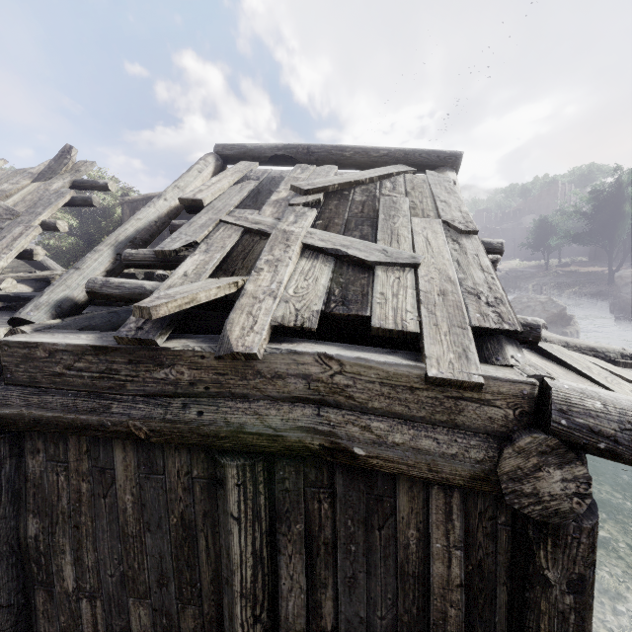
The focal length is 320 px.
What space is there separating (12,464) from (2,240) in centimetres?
397

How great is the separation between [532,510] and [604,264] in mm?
64999

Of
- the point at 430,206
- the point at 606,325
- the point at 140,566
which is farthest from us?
the point at 606,325

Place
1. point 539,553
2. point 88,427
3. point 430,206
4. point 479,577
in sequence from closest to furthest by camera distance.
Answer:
1. point 539,553
2. point 479,577
3. point 88,427
4. point 430,206

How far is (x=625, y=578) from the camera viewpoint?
7.65 m

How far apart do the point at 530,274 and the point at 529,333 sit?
5448cm

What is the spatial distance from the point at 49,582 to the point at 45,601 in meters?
0.24

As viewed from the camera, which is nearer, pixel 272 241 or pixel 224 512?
pixel 224 512

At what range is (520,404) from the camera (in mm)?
2113

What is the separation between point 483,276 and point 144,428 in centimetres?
330

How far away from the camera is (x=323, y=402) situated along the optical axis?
2.38m

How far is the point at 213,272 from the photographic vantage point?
10.4 feet

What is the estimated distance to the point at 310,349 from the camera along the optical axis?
240 centimetres

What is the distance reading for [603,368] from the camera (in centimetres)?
336

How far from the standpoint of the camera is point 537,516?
207cm

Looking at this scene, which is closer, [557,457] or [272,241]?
[557,457]

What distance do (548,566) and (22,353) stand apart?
4.40m

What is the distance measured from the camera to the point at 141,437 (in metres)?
2.59

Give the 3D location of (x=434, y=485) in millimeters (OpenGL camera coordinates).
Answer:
(868, -1235, -2305)

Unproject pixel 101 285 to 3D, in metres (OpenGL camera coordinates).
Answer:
(-2.11, 0.30, -3.10)

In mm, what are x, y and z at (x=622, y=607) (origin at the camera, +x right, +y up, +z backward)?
(6800, -6471, -7008)

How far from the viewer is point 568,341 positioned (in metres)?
4.08

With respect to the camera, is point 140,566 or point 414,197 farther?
point 414,197
